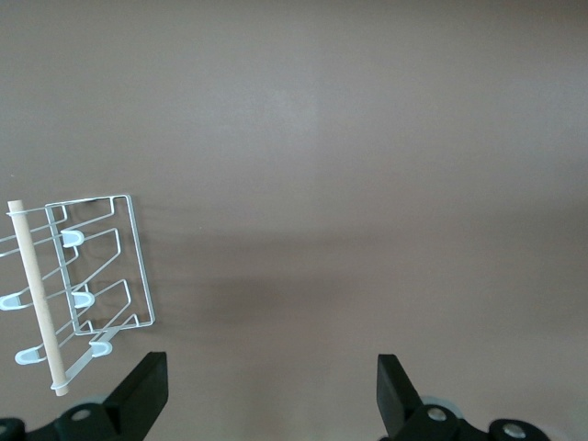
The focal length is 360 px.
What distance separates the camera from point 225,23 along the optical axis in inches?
21.38

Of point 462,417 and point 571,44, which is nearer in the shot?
point 571,44

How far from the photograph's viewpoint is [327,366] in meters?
0.657

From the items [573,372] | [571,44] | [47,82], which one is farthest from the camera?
[573,372]

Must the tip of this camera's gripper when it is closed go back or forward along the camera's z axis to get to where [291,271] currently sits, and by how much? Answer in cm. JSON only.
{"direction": "forward", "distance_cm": 45.6}

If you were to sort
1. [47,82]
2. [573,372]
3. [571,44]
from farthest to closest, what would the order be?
[573,372] → [571,44] → [47,82]

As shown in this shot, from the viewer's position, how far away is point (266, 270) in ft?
2.025

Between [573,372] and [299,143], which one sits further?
[573,372]

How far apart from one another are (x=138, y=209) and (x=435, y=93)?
525 mm

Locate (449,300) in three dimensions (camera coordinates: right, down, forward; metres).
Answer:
(0.280, 0.140, 0.650)

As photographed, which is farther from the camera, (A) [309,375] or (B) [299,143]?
(A) [309,375]

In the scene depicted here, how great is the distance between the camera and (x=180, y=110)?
1.843 feet

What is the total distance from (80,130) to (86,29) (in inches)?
5.92

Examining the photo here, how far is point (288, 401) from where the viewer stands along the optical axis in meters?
0.665

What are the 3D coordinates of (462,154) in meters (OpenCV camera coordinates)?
(0.282, -0.119, 0.603)

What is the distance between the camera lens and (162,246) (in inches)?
23.56

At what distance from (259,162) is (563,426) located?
0.797m

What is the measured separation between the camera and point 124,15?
53.2 centimetres

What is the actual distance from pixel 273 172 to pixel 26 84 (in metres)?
0.400

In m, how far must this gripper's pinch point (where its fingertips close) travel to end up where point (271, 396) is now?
0.561

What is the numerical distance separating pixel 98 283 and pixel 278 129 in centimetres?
40.1

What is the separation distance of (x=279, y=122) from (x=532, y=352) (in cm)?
64.2

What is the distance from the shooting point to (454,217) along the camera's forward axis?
0.622 meters

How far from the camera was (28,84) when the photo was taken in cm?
54.2

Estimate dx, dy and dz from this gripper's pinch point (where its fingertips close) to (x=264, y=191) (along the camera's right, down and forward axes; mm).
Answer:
(-44, -117, 429)

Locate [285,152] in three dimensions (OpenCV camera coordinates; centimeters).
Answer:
(-1.9, -11.9, 58.4)

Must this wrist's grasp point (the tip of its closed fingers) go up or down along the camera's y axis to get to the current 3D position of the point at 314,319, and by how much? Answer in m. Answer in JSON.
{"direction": "down", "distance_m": 0.108}
